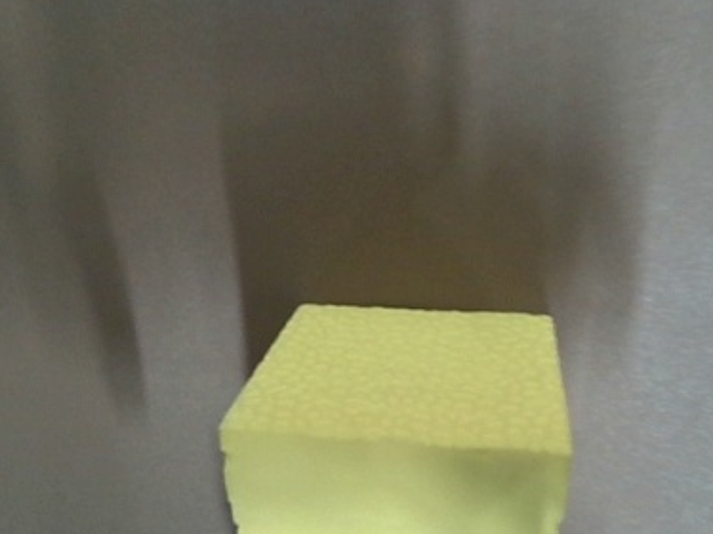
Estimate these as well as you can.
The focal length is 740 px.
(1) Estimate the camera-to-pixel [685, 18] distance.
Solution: about 140 millimeters
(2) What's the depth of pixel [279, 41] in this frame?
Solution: about 157 millimeters
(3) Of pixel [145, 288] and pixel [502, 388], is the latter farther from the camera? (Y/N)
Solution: N
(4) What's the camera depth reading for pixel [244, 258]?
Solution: about 175 millimeters
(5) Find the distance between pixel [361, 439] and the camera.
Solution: about 118 millimeters
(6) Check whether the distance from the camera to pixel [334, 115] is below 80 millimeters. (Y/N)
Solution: N
